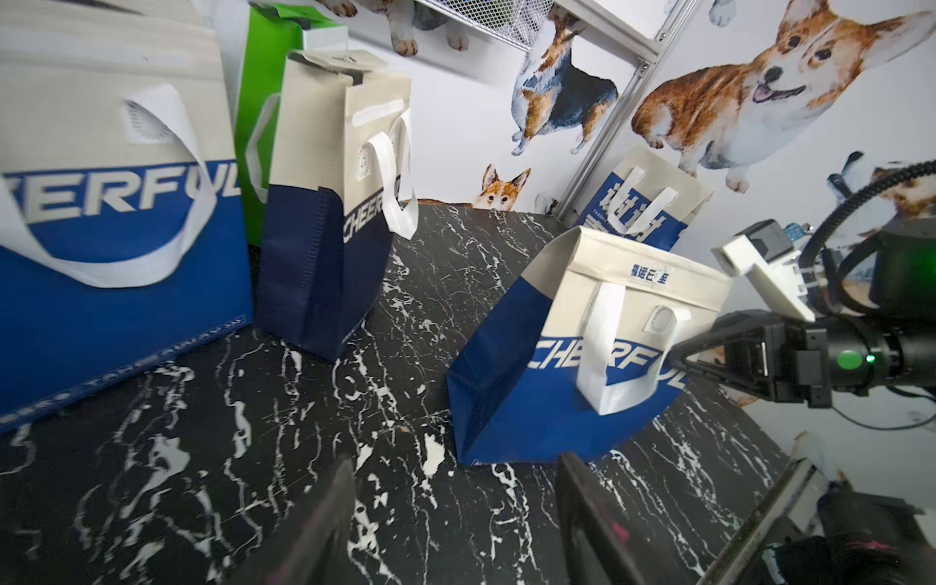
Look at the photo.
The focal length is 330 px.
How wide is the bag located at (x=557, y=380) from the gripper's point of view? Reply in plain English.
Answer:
Side to side, the width of the bag located at (x=557, y=380) is about 0.250 m.
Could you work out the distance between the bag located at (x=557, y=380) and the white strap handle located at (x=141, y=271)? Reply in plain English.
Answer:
The segment joining the bag located at (x=557, y=380) and the white strap handle located at (x=141, y=271) has a length of 0.336 m.
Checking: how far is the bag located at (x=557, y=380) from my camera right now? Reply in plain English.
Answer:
From the lens, the bag located at (x=557, y=380) is about 0.291 m away.
